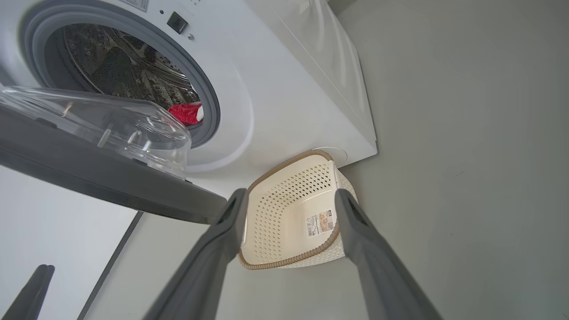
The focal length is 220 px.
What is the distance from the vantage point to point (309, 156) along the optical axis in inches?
20.35

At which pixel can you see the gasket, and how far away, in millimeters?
(209,113), 450 millimeters

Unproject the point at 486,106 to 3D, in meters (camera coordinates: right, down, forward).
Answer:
(0.413, -0.148, 0.428)

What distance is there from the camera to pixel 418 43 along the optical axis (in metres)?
0.61

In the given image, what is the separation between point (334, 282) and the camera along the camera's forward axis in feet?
1.65

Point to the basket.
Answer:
[284,263]

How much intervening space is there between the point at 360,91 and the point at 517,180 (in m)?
0.39

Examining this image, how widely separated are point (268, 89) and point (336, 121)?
149 mm

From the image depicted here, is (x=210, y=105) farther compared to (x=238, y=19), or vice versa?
(x=210, y=105)

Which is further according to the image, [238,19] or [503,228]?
[503,228]

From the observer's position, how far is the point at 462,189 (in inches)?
15.88

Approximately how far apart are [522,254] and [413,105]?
38.2 cm

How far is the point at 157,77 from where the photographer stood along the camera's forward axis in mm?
766

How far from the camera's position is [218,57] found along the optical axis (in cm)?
34.3

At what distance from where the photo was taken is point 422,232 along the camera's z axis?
42.1 cm

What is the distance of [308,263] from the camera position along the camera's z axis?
18.63 inches

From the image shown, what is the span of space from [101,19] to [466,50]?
736 mm

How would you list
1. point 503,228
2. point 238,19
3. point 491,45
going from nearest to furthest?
point 238,19 → point 503,228 → point 491,45

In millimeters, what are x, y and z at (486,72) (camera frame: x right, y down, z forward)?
(440, -232, 450)
